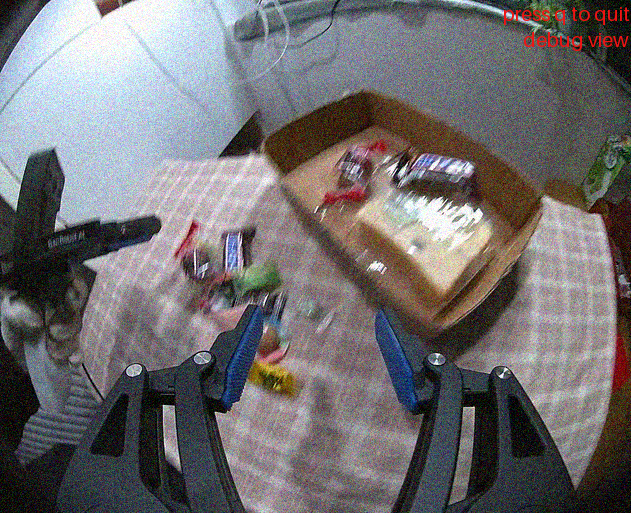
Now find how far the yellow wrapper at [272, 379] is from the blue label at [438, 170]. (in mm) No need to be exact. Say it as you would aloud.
two hundred twenty-two millimetres
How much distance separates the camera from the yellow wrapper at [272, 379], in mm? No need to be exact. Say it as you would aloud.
one hundred seventy-seven millimetres
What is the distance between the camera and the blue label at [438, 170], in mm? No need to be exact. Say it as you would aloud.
one hundred eighty millimetres
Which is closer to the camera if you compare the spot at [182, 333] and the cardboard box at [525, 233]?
the cardboard box at [525, 233]
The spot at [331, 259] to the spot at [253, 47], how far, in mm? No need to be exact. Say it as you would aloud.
six hundred fifty-eight millimetres
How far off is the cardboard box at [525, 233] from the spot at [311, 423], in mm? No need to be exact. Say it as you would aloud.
two hundred forty millimetres
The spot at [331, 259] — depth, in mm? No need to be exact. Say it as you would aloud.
two hundred thirty-five millimetres
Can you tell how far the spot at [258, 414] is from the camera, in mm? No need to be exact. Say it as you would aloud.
one hundred seventy-four millimetres
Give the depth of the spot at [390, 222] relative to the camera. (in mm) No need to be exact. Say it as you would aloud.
one hundred ninety-five millimetres
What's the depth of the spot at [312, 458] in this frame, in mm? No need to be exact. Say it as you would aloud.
one hundred forty-six millimetres
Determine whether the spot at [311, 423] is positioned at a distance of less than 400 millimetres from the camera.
yes
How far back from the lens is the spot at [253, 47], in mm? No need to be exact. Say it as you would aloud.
four hundred ninety millimetres
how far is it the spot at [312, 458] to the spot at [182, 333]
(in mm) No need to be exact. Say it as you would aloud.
one hundred eighty-six millimetres
